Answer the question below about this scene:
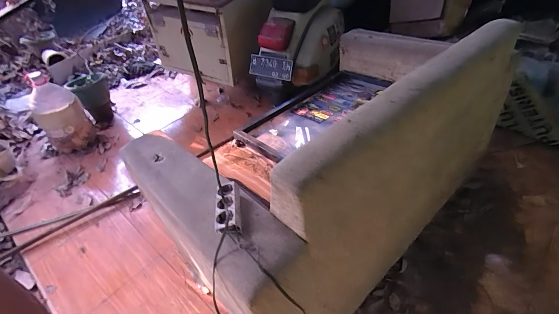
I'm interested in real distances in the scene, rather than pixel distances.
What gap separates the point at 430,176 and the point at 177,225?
732 mm

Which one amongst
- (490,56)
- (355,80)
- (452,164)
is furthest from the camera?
(355,80)

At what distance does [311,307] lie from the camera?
0.76 m

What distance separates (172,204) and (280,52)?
1.17 metres

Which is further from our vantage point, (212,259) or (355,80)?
(355,80)

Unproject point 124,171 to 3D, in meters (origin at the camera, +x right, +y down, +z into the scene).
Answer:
(-0.903, 0.083, 1.811)

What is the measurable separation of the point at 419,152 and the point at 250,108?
156.4cm

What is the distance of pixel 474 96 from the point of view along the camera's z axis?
96.9 centimetres

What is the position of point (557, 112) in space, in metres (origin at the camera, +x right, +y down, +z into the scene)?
(1.469, -0.237, 1.643)

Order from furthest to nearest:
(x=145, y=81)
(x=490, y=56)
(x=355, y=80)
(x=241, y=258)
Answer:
(x=145, y=81), (x=355, y=80), (x=490, y=56), (x=241, y=258)

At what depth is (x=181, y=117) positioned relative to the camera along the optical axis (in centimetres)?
220.3

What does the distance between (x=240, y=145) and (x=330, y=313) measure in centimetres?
70.9

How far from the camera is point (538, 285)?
45.30 inches

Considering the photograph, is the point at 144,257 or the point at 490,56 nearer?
the point at 490,56

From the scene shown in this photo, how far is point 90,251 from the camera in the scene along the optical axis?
139.6 centimetres

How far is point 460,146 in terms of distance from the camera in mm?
1059

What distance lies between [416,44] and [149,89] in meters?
2.06

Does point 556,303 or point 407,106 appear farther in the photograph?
point 556,303

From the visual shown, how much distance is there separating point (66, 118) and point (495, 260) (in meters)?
2.25

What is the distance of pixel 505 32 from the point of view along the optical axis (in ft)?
3.01

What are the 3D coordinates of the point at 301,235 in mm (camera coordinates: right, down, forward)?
(44, 160, 630)

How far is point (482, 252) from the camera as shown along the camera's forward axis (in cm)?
124.8

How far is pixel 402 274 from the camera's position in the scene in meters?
1.20
